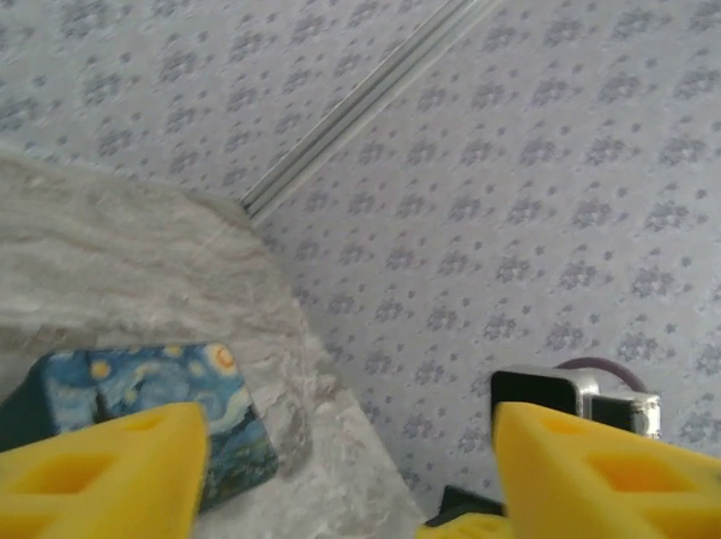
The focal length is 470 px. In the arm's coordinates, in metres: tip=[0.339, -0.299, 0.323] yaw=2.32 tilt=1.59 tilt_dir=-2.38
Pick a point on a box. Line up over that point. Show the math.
Box: at (133, 387)
Where the gripper would land: below the picture
Gap right in the picture ~ 0.009 m
Gap up in the picture ~ 0.195 m
Picture right, in the arm's axes = (cos(yaw), sin(yaw)) = (cos(2.32), sin(2.32)) = (-0.681, 0.732)
Picture up, in the arm's axes = (-sin(yaw), cos(yaw)) = (-0.732, -0.681)
Move = gap right * picture right + gap up * picture up = 0.009 * (-0.681, 0.732) + 0.195 * (-0.732, -0.681) = (-0.149, -0.126) m
Goal = tip + move = (0.339, -0.299) + (-0.149, -0.126) = (0.190, -0.425) m
Distance to move = sqrt((-0.149)**2 + (-0.126)**2) = 0.195 m
Lined up before the move (within 0.02 m)? 0.195 >= 0.02, so no
